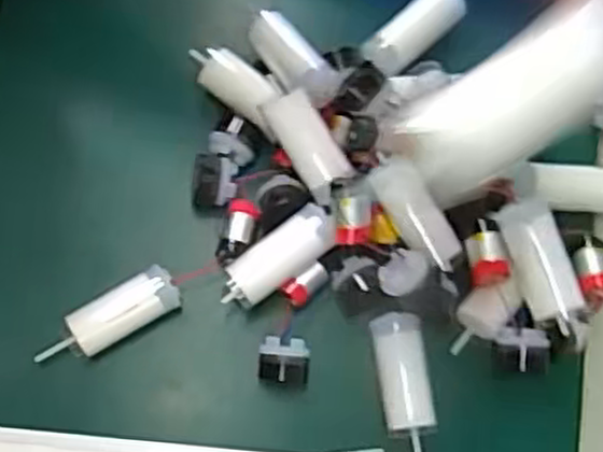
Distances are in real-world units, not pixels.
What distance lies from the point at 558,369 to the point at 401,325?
0.269 ft

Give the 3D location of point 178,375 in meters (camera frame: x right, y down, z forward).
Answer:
(-0.054, 0.066, 0.351)

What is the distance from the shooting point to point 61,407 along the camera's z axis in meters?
0.341

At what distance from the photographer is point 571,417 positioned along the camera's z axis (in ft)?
1.225

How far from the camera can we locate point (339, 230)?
13.19 inches

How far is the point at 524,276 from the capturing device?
34.4cm

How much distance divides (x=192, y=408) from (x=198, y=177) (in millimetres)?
103

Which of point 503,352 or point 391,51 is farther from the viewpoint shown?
point 391,51

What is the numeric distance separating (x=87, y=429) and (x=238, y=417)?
0.215 ft

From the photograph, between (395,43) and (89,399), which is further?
(395,43)

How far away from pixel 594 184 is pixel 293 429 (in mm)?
173

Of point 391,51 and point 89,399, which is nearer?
point 89,399

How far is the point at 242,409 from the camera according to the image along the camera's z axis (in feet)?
1.142

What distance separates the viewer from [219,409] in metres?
0.346

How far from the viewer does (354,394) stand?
14.00 inches

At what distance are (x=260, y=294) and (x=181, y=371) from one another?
50 millimetres

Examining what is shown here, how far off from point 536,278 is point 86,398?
0.197m

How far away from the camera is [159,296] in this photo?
341 millimetres

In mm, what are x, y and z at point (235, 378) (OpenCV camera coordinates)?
(-29, 68, 354)

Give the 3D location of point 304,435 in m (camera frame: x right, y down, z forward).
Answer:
(0.001, 0.091, 0.345)

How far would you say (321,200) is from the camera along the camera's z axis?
0.350 metres
